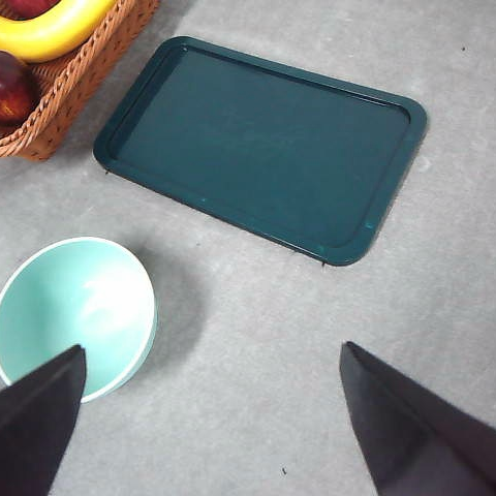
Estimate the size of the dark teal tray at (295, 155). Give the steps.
True span ~ 26.8 cm
Opposite edges: (133, 85), (395, 191)
Apparent span = sqrt((395 - 133)**2 + (191 - 85)**2) = 283 px
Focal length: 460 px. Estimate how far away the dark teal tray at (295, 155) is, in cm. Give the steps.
Depth = focal length * true span / apparent span = 460 * 26.8 / 283 = 43.6 cm
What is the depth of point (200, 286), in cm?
37.5
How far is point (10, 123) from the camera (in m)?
0.46
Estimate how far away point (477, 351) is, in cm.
32.0
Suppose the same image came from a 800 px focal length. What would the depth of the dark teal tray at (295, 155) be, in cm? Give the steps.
Depth = focal length * true span / apparent span = 800 * 26.8 / 283 = 75.8 cm
